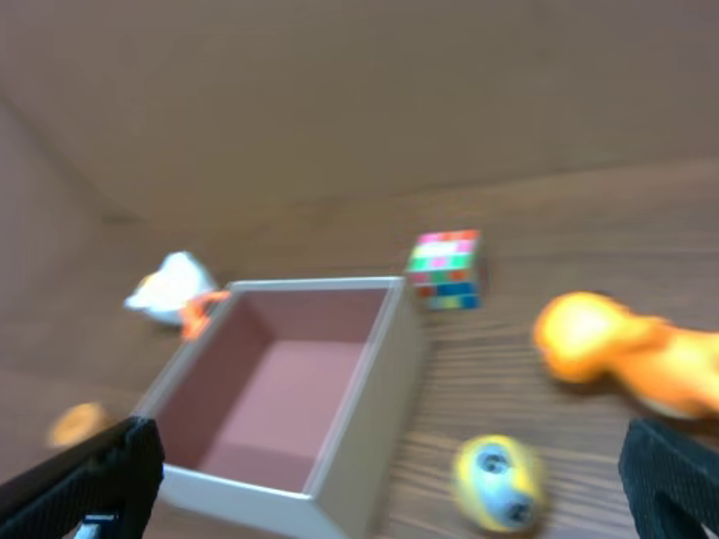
Along the camera's viewing axis, the surface at (26,497) is 2.6 inches out.
The surface at (26,497) and the surface at (267,252) are 26.0 inches apart.
Relative to the camera, the surface at (295,132) sits at a depth of 27.9 inches.
The surface at (698,413) lies at roughly 11.7 inches from the camera.
Comparing the surface at (703,163) and the surface at (140,24), the smaller distance from the camera belongs to the surface at (703,163).
The distance between the lens and the surface at (646,134) is 20.7 inches.
